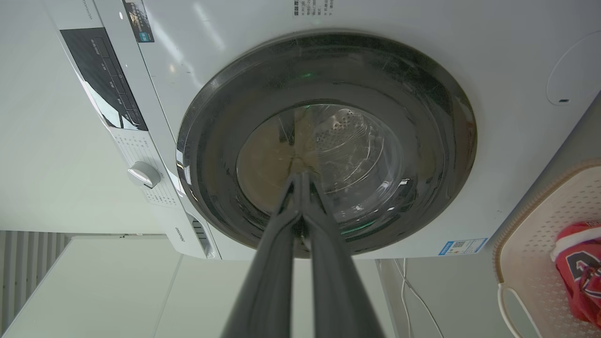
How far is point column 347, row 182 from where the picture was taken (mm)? Somewhere near 516 millimeters.
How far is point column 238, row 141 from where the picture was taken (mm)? Somewhere near 358 millimeters.
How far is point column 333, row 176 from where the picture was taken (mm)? Somewhere near 506 millimeters.
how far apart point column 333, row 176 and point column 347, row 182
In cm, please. They're about 3.8 centimeters apart.
